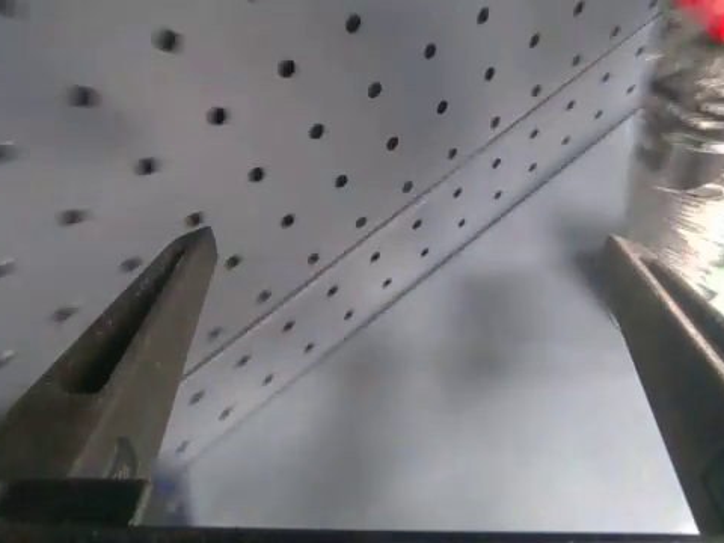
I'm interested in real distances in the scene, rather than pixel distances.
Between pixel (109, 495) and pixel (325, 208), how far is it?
Approximately 13.9 centimetres.
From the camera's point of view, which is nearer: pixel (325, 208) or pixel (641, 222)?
Pixel (641, 222).
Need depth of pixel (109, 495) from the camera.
Approximately 6.3 centimetres.
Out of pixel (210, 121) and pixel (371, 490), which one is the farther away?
Pixel (371, 490).
